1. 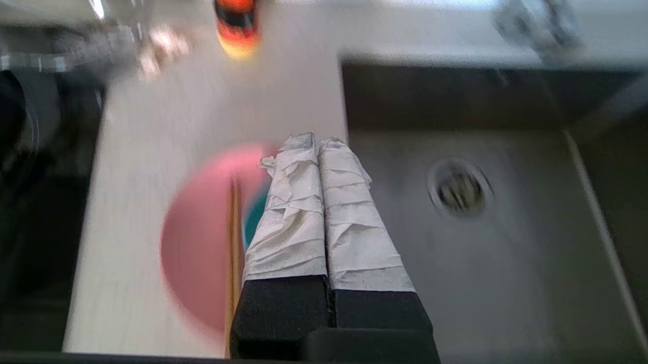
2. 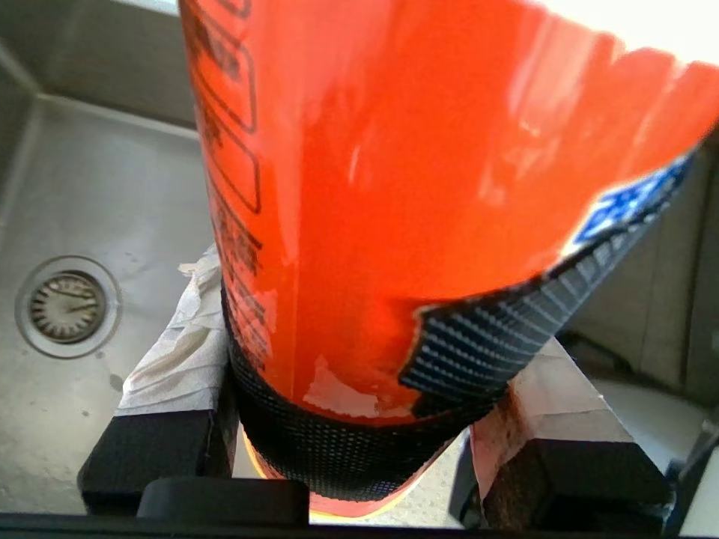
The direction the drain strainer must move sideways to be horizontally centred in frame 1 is left.
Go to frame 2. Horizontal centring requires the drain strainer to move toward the right.
